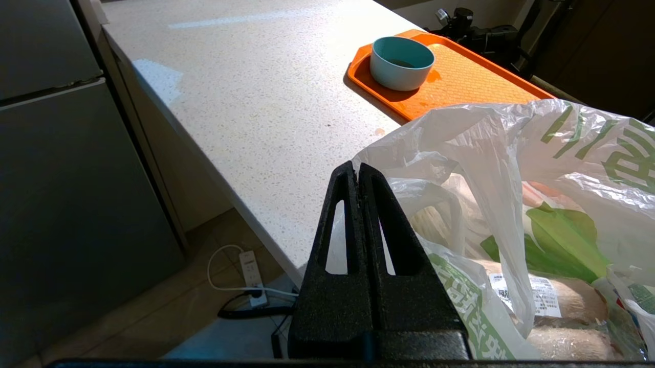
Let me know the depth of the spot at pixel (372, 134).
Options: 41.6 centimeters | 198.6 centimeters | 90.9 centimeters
41.6 centimeters
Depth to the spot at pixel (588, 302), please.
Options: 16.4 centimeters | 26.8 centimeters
26.8 centimeters
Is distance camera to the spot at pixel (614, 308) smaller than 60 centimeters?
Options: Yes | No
Yes
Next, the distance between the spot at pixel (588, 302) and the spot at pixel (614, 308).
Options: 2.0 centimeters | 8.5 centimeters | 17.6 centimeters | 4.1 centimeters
2.0 centimeters
